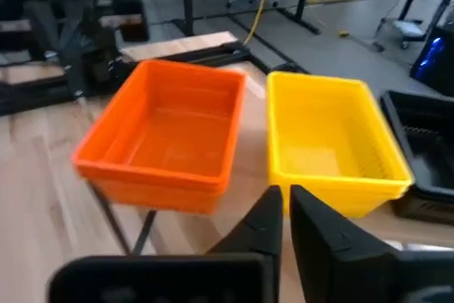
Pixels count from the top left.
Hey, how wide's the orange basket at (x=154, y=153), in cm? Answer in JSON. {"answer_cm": 11.6}
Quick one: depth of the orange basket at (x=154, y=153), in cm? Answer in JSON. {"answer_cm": 29.5}
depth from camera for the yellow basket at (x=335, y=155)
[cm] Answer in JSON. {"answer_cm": 33.7}
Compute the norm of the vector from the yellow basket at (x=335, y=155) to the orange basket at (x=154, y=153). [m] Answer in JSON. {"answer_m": 0.208}
